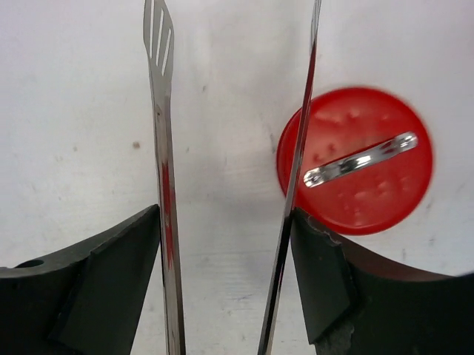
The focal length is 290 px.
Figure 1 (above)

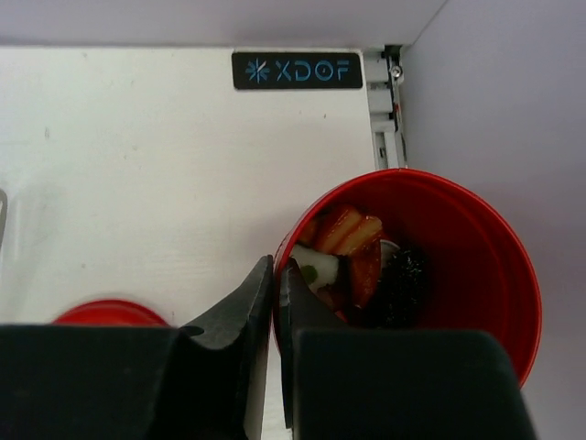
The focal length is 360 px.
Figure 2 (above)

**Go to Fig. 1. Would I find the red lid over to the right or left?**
right

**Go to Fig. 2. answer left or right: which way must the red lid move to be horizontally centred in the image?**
right

